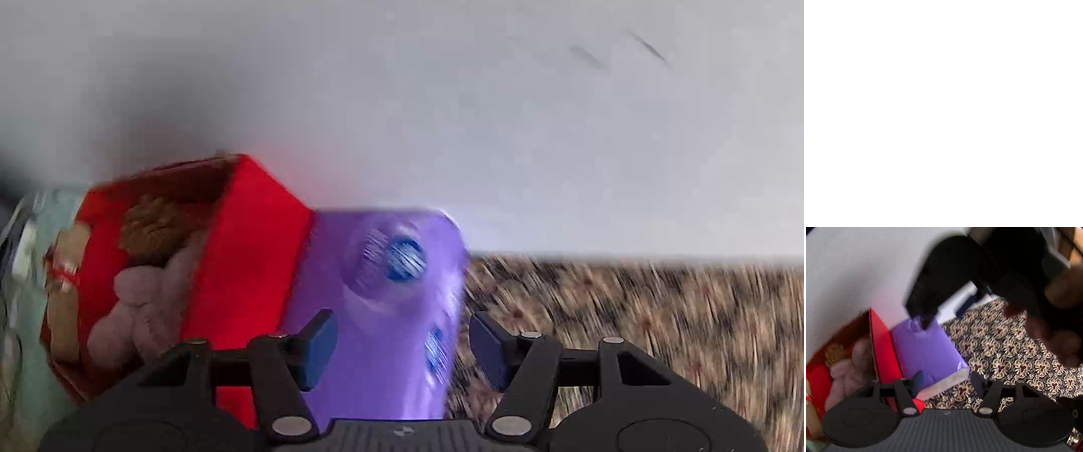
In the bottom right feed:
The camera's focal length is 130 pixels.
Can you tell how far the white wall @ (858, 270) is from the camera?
6.1 inches from the camera.
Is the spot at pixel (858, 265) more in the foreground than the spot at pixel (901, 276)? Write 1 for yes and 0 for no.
1
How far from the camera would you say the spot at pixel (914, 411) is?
I'd estimate 2.4 inches.
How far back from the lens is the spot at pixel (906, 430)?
Estimated at 1.8 inches.
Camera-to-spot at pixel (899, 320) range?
Approximately 10.8 inches.
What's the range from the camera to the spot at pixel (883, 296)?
It's 8.5 inches away.
